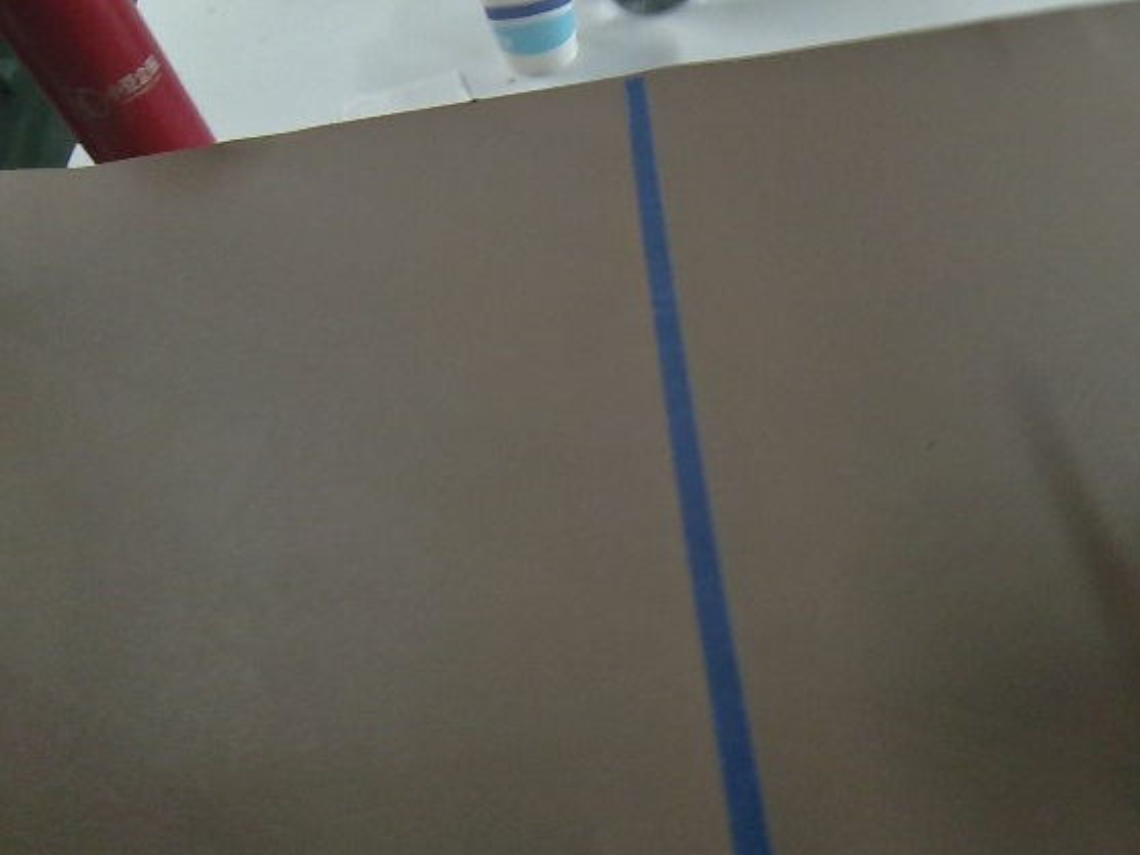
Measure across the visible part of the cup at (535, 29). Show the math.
Actual size ≈ 4.8 cm
Edges: (493, 29), (575, 29)
Apparent size = 575 − 493 = 82 px
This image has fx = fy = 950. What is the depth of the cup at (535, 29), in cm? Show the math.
Distance = focal length × actual size / apparent size = 950 × 4.8 / 82 = 55.6 cm
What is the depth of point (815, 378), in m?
0.333
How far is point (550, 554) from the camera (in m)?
0.308
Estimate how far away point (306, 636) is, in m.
0.304
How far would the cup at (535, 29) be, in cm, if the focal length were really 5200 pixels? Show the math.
Distance = focal length × actual size / apparent size = 5200 × 4.8 / 82 = 304.4 cm
